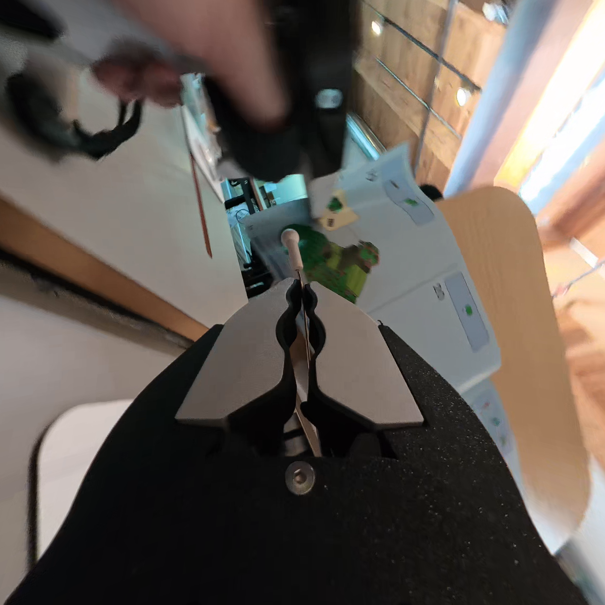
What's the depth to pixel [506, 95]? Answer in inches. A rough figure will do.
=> Close to 65 inches.
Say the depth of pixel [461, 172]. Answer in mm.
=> The camera is 2130 millimeters from pixel [461, 172].
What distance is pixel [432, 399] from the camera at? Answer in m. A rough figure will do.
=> Pixel [432, 399] sits about 0.07 meters away.
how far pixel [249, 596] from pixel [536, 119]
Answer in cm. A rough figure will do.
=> About 285 centimeters apart.
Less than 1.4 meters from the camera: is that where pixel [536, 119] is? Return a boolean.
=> false
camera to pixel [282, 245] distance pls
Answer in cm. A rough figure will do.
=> I'd estimate 16 centimeters.
